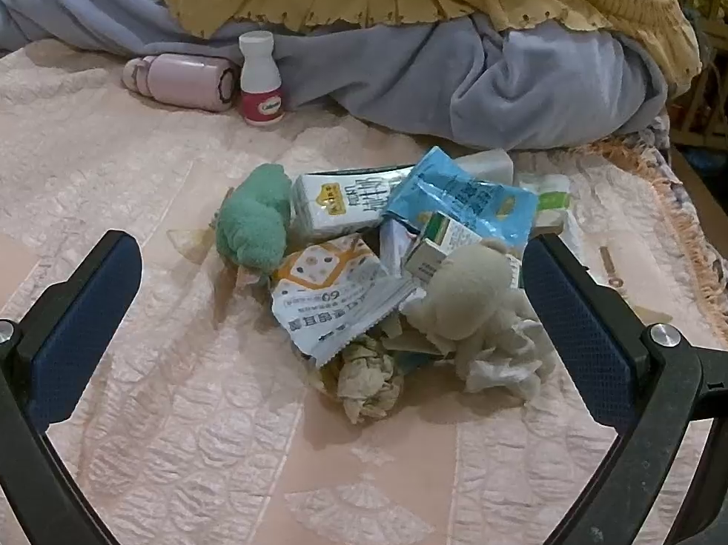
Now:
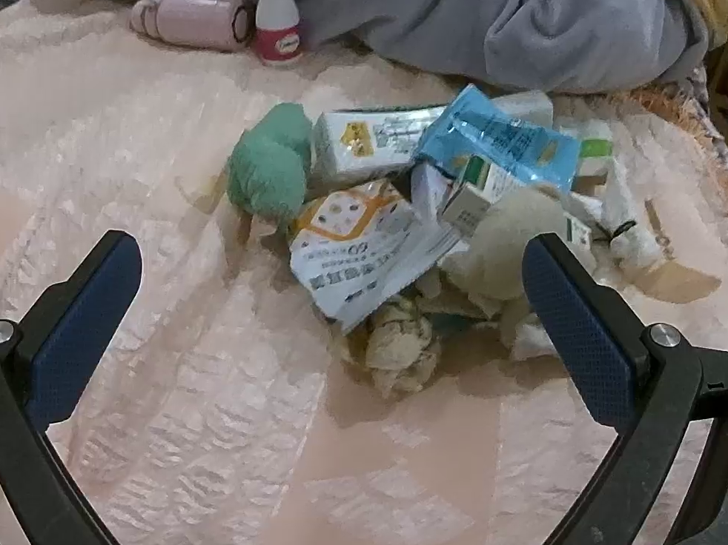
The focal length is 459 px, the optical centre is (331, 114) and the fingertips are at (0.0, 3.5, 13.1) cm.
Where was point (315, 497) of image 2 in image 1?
[294, 507]
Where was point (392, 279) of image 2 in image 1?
[358, 321]
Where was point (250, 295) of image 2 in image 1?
[235, 336]
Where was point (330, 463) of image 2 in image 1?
[307, 478]
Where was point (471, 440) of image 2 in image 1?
[430, 460]
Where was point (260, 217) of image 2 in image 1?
[245, 268]
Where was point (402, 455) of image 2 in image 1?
[370, 471]
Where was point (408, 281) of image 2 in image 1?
[373, 322]
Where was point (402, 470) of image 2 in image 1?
[369, 484]
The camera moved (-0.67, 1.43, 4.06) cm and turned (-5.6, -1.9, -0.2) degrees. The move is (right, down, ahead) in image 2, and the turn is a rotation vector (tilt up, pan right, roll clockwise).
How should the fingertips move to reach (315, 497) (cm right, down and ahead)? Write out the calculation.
Match in image 1: (294, 507)
Lens distortion: too large to triangulate
Estimated depth ≈ 16.0 cm
Right of the camera ≈ -0.8 cm
Down from the camera ≈ 18.2 cm
Offset = (right, down, depth) - fingertips = (-0.8, 18.2, 16.0) - (0.0, 3.5, 13.1) = (-0.8, 14.7, 2.9) cm
Between the fingers? no
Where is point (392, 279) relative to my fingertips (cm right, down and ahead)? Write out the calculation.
Match in image 1: (358, 321)
Lens distortion: significant, but it mostly cancels in the depth
Corrected for the turn = (358, 321) rotated by (5.6, 1.9, 0.2) degrees = (371, 270)
Shift in x = 371 - 392 = -21 px
Pixels from centre = 371 - 331 = 40 px
Depth = (focal length × move right - pixels from centre × move ahead) / shift = (459 × (-0.67) - 40 × 4.06) / (-21) = (-307.53 - 162.4) / (-21) = -469.93 / (-21) = 22.4 cm
Right of the camera ≈ 3.1 cm
Down from the camera ≈ 8.5 cm
Offset = (right, down, depth) - fingertips = (3.1, 8.5, 22.4) - (0.0, 3.5, 13.1) = (3.1, 5.0, 9.3) cm
Between the fingers? no
